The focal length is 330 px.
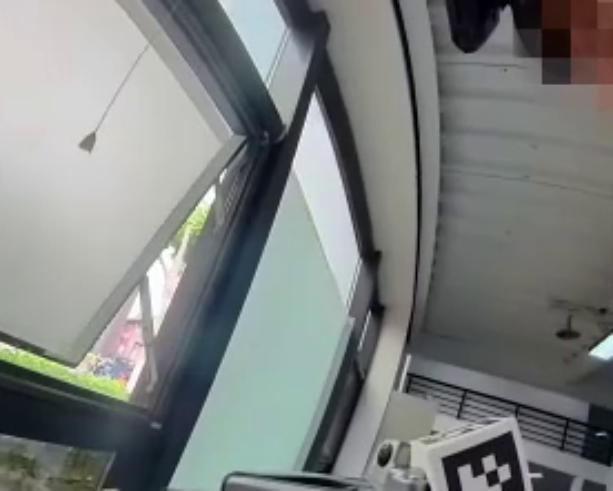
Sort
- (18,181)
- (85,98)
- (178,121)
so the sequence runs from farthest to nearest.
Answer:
(178,121), (85,98), (18,181)

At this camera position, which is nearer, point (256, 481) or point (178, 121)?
point (256, 481)

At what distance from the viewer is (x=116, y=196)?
69.8 cm

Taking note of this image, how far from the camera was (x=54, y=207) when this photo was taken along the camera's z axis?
56.8cm

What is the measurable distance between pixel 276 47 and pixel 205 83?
0.556m

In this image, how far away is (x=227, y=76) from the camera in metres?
0.769

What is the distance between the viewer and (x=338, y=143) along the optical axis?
1815 mm

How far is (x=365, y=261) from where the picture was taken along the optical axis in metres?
2.653

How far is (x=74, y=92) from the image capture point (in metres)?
0.555

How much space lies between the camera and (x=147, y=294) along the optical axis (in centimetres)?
74.9

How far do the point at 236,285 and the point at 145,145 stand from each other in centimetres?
39.3

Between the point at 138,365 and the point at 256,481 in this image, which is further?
the point at 138,365

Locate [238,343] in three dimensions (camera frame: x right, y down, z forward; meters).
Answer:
(-0.195, 0.299, 1.012)

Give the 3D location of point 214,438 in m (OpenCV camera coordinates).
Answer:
(-0.251, 0.612, 0.937)

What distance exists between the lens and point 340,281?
231.1 cm

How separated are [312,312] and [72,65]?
1.393m

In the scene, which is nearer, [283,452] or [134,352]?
[134,352]

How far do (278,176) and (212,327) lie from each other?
432 millimetres

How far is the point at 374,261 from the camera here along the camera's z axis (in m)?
2.676

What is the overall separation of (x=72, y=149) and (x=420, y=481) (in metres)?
0.747

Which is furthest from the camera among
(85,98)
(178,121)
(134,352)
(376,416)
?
(376,416)

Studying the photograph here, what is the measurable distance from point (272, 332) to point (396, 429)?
2.125 meters

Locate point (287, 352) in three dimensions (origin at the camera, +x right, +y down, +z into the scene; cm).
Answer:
(-6.2, 44.7, 143.2)
